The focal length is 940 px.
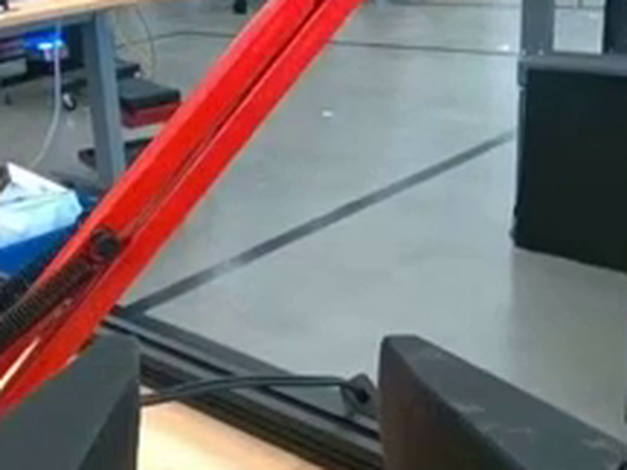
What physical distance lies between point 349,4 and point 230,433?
0.233 metres

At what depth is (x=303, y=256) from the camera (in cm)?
283.4

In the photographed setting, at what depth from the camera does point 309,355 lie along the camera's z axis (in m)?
2.268

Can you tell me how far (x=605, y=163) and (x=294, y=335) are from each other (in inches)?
37.57

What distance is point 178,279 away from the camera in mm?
2696

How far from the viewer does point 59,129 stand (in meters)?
3.594

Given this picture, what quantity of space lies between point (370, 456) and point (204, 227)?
2689 mm

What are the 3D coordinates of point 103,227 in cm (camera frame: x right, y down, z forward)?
(-6.7, -0.2, 28.7)

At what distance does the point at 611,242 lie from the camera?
8.783ft

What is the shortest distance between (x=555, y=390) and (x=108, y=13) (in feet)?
6.012

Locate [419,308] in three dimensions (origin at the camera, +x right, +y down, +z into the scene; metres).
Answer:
(0.257, 0.188, 2.483)

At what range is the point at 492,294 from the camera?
8.347 ft

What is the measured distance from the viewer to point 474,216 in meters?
3.092

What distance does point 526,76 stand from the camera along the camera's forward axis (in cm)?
268.5

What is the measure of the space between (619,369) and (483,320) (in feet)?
1.150

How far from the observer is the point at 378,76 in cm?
496.4

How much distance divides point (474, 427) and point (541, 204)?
2771mm

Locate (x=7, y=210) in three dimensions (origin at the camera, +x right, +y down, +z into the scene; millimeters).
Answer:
(-805, -64, 2360)
